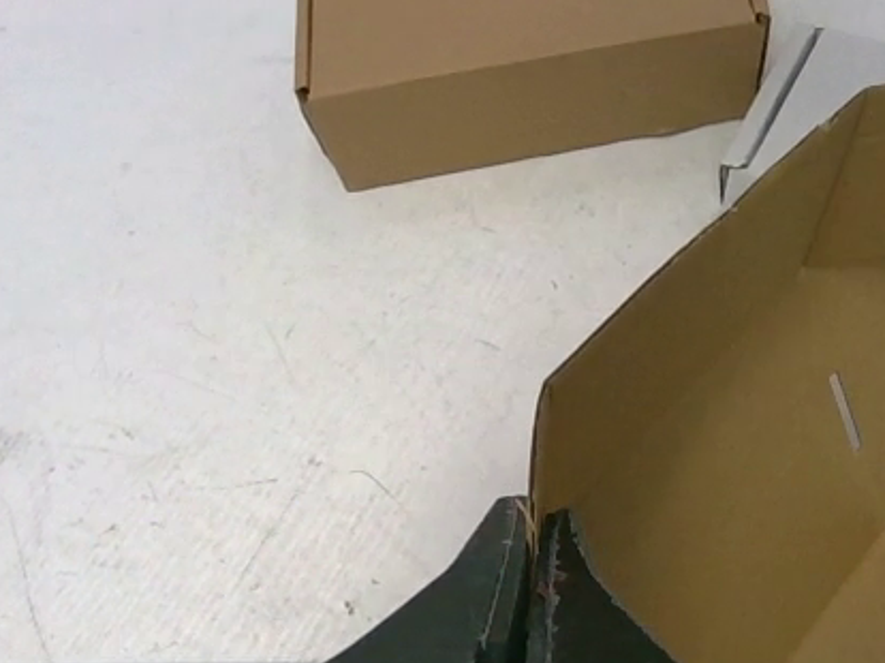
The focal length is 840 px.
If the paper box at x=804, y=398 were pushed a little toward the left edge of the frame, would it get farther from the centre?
no
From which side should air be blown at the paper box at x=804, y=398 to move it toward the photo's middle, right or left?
right
